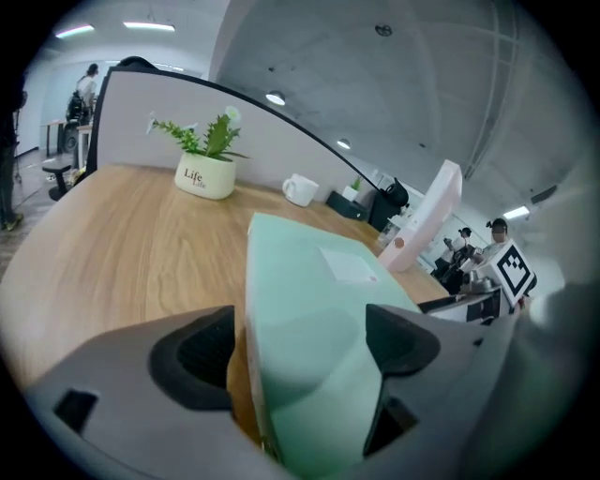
In this picture, how far from the camera is the surface at <235, 301> (m)? A rough figure will do. Answer in a sentence.
Measured from the camera, the surface at <235, 301> is 0.12 m away.
Ranking the green folder seen at <310, 309> and the surface at <271, 160> by distance from the camera, which comes out farther? Answer in a sentence.
Ranking the green folder seen at <310, 309> and the surface at <271, 160> by depth, the farther comes out as the surface at <271, 160>.
Estimate depth: the surface at <403, 200>. In m, please. A rough figure will do. Answer in a sentence.
The surface at <403, 200> lies at roughly 1.05 m from the camera.
Can you tell how far the surface at <335, 186> is from the camera (m)? A rough figure will do. Answer in a sentence.
The z-distance from the camera to the surface at <335, 186> is 0.70 m.
What's the spatial distance between the surface at <235, 301> and the green folder seen at <310, 309> (m)? A rough figure will do. Answer in a sentence.
Measured point to point, the surface at <235, 301> and the green folder seen at <310, 309> are 0.07 m apart.
Let me know how far beyond the surface at <403, 247> the surface at <338, 127> sits along the viewing direction. In m, please. A rough figure will do. Answer in a sentence.
The extra depth of the surface at <338, 127> over the surface at <403, 247> is 4.09 m.
how far away is the surface at <320, 166> from the camera in this shot
In m, please. A rough figure will do. Answer in a sentence.
From the viewpoint of this photo, the surface at <320, 166> is 0.57 m away.
